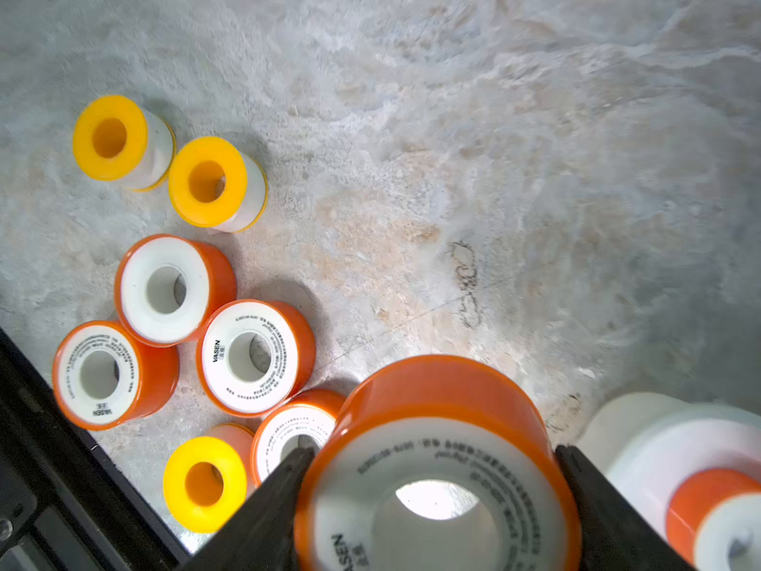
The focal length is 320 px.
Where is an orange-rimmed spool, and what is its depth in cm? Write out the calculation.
Pixel: (439, 421)
Opposite edges: (312, 463), (556, 463)
Size in pixels = 556 - 312 = 244 px
Actual size: about 5.3 cm
Distance = focal length * actual size / size in pixels = 320 * 5.3 / 244 = 7.0 cm
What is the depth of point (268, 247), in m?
0.236
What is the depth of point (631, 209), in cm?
21.4
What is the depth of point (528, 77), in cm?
22.1
